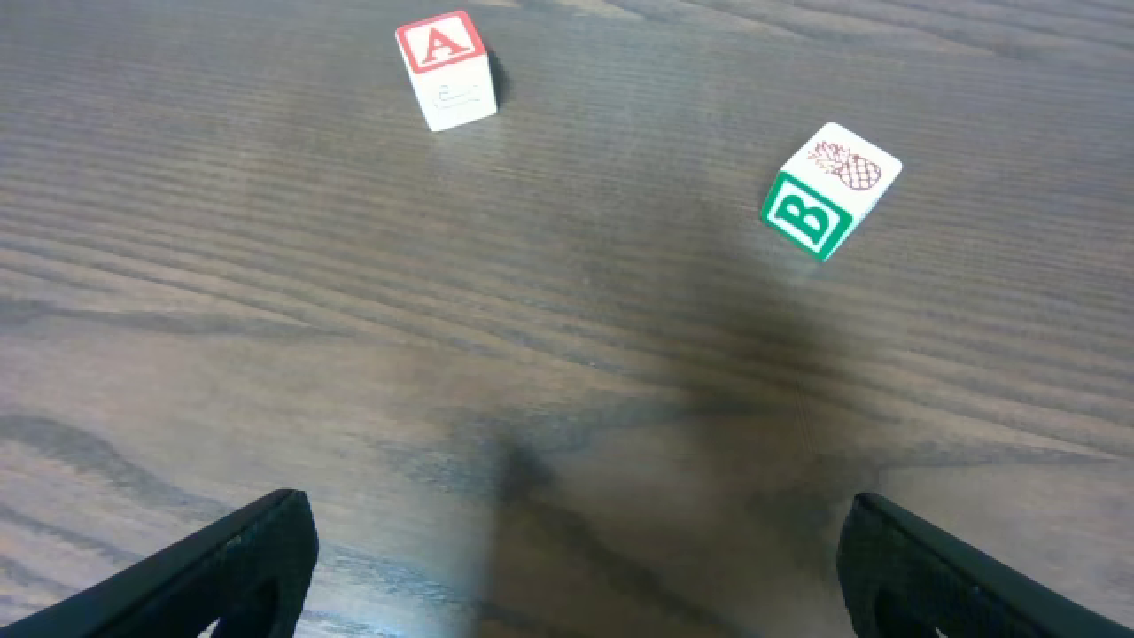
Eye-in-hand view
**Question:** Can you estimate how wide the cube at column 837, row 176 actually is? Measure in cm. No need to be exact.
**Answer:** Roughly 3 cm.

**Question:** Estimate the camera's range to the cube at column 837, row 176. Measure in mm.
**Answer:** Roughly 192 mm.

